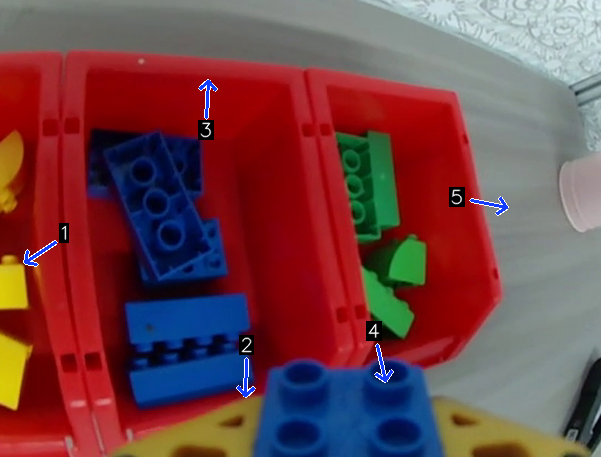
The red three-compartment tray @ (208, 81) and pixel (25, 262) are 5 inches apart.
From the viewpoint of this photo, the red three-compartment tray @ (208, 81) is 8 inches away.
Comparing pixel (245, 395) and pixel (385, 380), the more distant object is pixel (245, 395).
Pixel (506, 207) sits 17 inches from the camera.
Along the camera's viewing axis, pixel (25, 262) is 8 inches out.
